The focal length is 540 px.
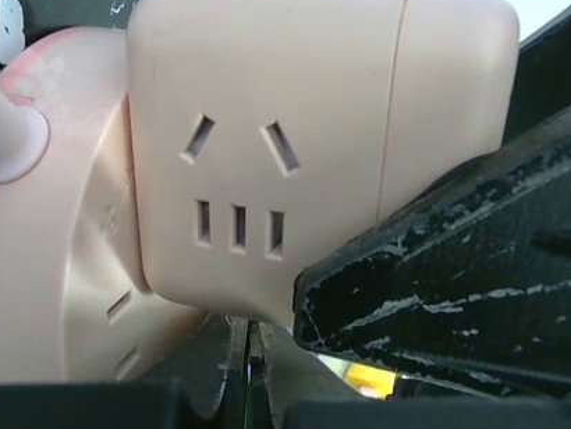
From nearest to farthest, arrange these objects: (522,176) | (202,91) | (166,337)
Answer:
(522,176) < (202,91) < (166,337)

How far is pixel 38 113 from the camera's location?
0.09 m

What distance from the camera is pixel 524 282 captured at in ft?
0.23

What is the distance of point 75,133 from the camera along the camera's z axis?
9.0 cm

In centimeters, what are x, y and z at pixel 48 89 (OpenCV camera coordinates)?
(-4.2, -2.2, 9.4)

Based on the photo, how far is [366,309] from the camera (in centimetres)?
7.8

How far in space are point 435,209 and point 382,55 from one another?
23 millimetres

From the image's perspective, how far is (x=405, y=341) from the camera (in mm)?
78

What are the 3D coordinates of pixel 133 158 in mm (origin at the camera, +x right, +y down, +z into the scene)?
(-28, -10, 99)

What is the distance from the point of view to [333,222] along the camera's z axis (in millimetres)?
86

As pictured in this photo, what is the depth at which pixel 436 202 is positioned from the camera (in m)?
0.07

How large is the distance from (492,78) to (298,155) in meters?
0.03

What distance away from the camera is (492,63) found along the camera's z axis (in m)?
0.07

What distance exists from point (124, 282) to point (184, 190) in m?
0.02

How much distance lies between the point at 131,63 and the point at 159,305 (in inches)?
1.89

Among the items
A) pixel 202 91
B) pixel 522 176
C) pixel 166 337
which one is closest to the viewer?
pixel 522 176

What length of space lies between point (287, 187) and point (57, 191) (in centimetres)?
3.8

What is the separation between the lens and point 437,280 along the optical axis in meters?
0.07

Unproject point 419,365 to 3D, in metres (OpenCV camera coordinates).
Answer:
(0.019, 0.022, 0.078)

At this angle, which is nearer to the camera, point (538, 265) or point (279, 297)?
point (538, 265)

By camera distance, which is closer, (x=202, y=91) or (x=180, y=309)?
(x=202, y=91)

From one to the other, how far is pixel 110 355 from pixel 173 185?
33mm
